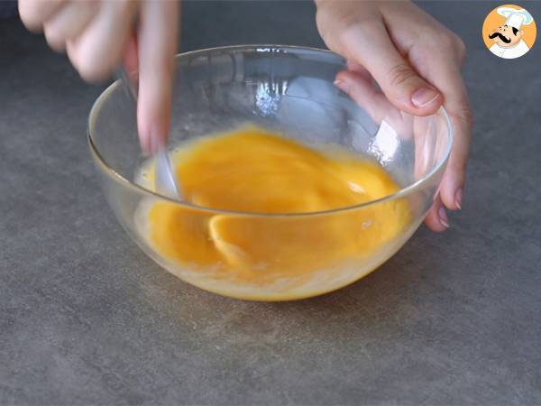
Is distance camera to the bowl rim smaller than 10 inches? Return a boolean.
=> false
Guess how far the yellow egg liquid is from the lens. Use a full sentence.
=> In camera coordinates, the yellow egg liquid has a depth of 25.3 inches.
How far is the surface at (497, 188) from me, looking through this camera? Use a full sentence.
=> In this image, the depth of the surface at (497, 188) is roughly 32.9 inches.
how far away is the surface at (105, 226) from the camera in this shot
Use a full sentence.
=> The surface at (105, 226) has a depth from the camera of 30.8 inches.
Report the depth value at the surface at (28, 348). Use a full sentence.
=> The surface at (28, 348) sits 27.0 inches from the camera.
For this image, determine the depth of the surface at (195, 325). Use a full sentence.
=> The camera sees the surface at (195, 325) at a depth of 27.7 inches.
